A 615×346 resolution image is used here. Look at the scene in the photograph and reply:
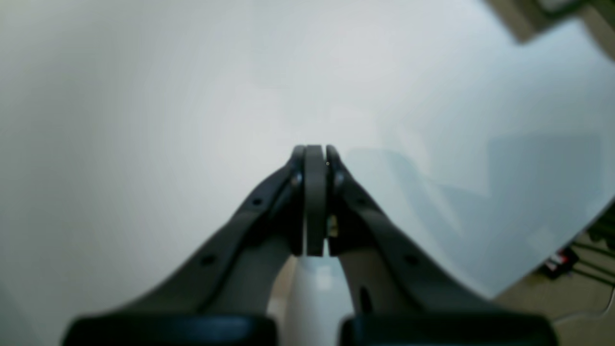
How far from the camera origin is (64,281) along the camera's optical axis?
0.632ft

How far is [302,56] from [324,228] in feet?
0.335

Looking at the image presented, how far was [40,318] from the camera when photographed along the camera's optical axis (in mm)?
201

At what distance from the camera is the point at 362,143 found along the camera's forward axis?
144 millimetres

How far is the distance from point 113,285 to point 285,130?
0.546 ft

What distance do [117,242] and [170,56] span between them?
131 millimetres

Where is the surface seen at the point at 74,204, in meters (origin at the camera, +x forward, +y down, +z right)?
(0.186, 0.021, -0.171)

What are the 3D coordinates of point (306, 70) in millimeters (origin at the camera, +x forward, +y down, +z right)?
(149, -60, -3)

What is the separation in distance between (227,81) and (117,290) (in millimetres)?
165

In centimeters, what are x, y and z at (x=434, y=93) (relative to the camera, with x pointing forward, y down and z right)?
(13.5, -4.3, 6.3)

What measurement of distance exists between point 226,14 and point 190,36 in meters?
0.027

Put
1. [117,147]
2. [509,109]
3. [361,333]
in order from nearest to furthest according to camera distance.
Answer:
[361,333], [509,109], [117,147]

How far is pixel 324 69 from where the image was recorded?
147mm

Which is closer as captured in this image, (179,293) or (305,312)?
(179,293)

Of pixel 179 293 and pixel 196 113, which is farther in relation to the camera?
pixel 196 113

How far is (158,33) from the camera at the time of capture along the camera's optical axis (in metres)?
0.165

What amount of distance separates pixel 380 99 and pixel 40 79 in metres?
0.239

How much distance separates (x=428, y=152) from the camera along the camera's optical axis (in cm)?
13.7

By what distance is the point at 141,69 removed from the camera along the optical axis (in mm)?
169

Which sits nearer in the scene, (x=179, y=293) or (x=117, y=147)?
(x=179, y=293)

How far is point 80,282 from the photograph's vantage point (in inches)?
7.46

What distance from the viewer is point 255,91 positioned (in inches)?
6.13

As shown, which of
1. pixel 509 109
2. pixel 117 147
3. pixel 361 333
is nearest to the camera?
pixel 361 333
